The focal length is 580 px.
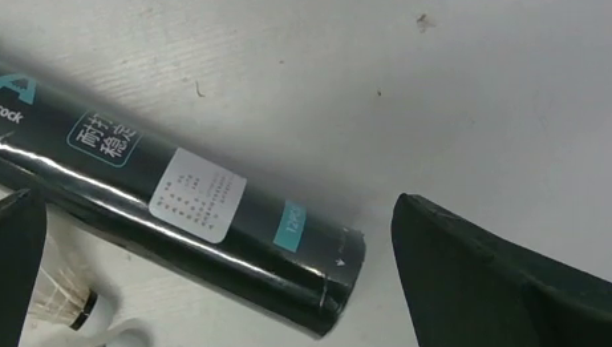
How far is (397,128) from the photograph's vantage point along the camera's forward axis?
1.208ft

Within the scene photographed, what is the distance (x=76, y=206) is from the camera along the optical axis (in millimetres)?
298

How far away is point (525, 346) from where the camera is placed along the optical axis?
0.299ft

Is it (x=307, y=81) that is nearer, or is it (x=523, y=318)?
(x=523, y=318)

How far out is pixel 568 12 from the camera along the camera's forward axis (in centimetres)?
36.5

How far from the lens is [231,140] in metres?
0.36

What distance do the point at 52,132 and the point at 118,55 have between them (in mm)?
77

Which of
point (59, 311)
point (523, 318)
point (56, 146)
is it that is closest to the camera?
point (523, 318)

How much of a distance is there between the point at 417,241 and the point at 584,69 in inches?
11.31

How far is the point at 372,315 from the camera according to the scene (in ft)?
1.27

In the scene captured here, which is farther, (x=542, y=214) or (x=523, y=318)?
(x=542, y=214)

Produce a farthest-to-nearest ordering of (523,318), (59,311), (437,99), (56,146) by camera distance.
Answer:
(437,99), (59,311), (56,146), (523,318)

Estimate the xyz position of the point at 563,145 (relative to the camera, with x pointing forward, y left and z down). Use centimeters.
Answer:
(37.9, -15.7, -1.8)

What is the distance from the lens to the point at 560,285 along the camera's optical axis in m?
0.09

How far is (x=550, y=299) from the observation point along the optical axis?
85mm

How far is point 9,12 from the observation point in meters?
0.33

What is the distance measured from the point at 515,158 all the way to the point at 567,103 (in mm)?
46

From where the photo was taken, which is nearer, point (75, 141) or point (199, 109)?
point (75, 141)

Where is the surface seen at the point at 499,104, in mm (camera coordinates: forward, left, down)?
(371, -118, -43)

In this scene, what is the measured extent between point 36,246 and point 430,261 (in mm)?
93

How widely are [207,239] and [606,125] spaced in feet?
0.84

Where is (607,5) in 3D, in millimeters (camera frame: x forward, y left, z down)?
(366, -180, -102)

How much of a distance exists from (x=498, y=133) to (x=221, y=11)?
0.19 metres
